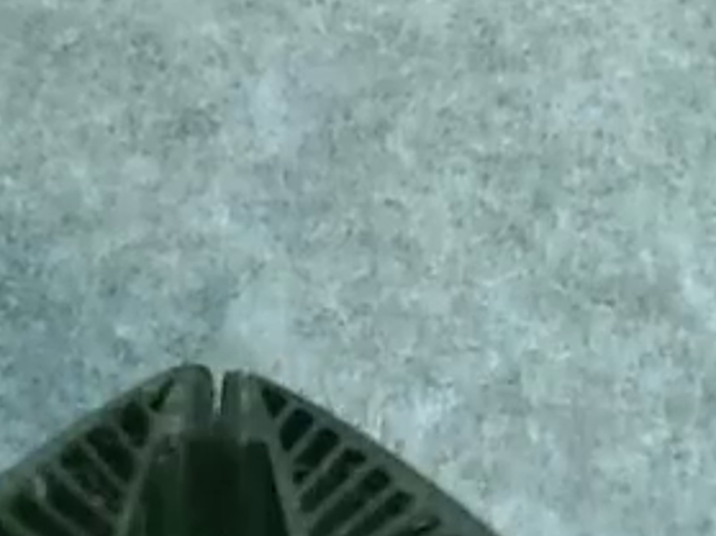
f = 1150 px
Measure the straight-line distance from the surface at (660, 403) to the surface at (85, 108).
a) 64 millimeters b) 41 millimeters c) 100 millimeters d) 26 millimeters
c
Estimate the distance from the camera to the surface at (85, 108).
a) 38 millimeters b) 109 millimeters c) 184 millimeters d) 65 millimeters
c
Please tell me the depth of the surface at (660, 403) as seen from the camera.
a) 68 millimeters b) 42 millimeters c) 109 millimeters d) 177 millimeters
d
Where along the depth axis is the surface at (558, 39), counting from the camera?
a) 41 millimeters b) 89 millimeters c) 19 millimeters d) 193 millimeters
d
